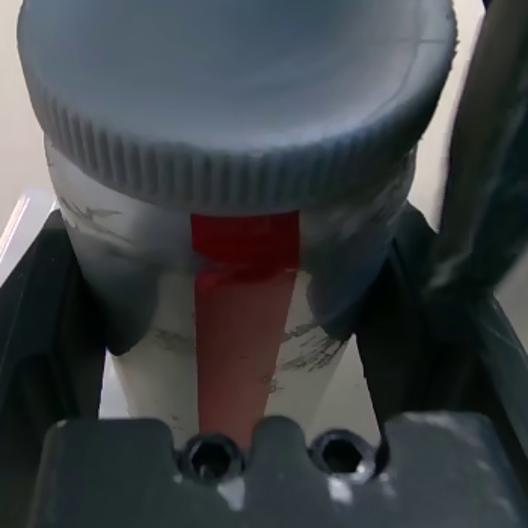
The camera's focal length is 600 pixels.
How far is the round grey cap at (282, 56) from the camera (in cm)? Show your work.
Physical span ~ 4.9 cm
Endpoints: (20, 56), (451, 56)
Span in the image = 451 - 20 = 431 px
Depth = focal length * physical span / span in the image = 600 * 4.9 / 431 = 6.8 cm
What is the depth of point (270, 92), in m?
0.063
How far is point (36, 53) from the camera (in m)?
0.069
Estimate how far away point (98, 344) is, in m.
0.104
